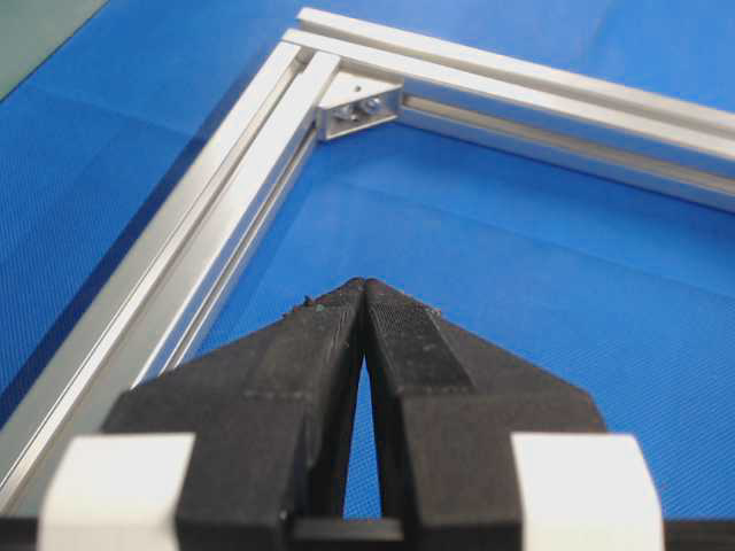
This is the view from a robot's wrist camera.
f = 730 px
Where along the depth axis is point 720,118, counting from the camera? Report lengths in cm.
It's roughly 30.9 cm from the lens.
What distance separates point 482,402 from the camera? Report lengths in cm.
Roughly 7.6 cm.
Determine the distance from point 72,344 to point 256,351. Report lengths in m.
About 0.141 m, straight-line.
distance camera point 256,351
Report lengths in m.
0.097 m or so.
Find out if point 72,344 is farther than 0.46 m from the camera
No
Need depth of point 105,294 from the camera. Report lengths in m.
It's about 0.230 m away.
